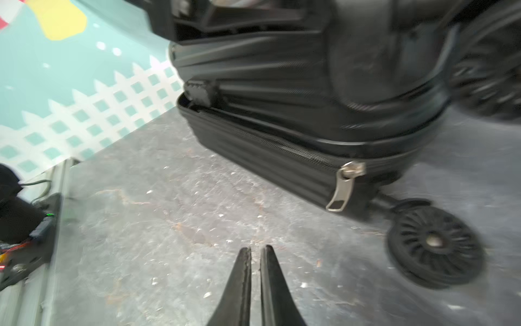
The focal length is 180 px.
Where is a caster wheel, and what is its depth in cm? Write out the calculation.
Location: (435, 248)
Endpoints: (418, 284), (453, 215)
Span in the image = √((453 - 418)² + (284 - 215)²) = 77 px
Actual span ≈ 6.1 cm
Distance from the camera = focal length × actual span / span in the image = 180 × 6.1 / 77 = 14.3 cm
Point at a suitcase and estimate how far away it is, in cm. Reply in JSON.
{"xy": [315, 95], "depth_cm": 12.6}
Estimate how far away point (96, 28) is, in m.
0.51
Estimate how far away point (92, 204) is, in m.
0.38
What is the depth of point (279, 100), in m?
0.15
